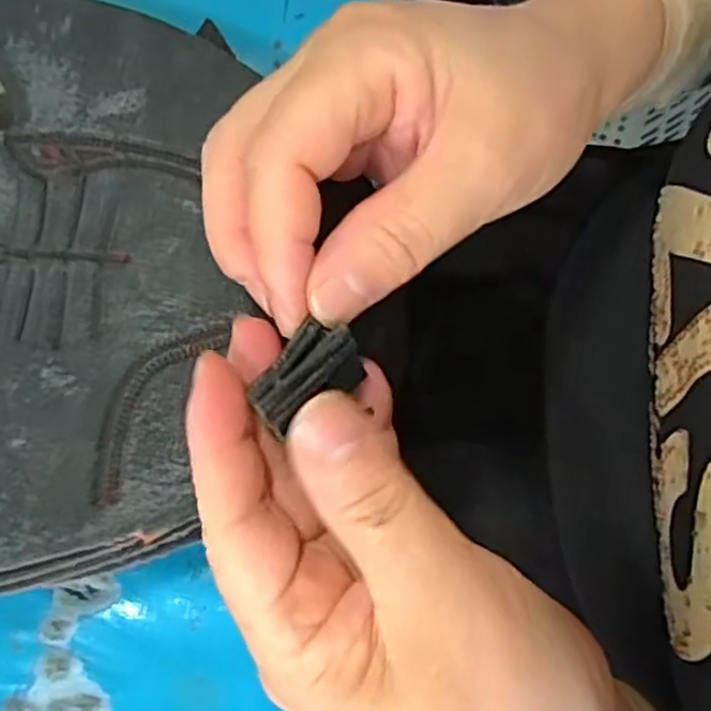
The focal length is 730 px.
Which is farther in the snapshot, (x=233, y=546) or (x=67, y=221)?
(x=67, y=221)

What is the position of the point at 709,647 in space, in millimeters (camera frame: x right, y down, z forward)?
(87, 73, 193)

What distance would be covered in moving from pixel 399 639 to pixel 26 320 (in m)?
0.15

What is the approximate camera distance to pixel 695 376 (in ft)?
0.67

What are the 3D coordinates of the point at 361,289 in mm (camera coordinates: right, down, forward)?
(1, -16, 179)

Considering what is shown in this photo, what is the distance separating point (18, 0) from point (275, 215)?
16.3 centimetres

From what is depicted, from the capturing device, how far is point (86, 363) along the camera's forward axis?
22.7cm

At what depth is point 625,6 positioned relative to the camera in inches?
8.21

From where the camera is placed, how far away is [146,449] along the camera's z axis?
0.22 m

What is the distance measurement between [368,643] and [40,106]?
0.670ft

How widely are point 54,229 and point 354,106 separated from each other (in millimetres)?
121

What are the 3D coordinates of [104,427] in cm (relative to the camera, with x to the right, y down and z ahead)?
(-8.0, 2.2, 22.3)

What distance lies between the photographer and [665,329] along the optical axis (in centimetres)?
21.9

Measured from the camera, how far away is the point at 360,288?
17.9cm

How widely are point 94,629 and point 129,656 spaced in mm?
15

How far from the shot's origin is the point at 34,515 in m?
0.21

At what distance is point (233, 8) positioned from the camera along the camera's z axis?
29.7 cm

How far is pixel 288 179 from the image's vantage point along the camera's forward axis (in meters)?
0.17

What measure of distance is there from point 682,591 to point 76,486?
0.17 metres
